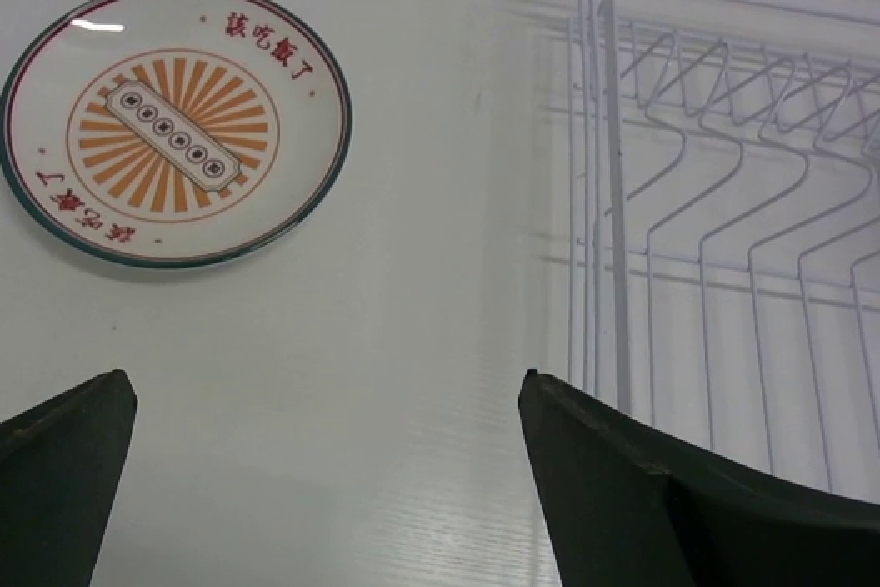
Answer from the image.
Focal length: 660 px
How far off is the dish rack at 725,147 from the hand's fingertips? Around 40.3 centimeters to the dish rack at 725,147.
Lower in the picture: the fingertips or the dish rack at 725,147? The fingertips are lower in the picture.
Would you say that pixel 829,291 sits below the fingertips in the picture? No.
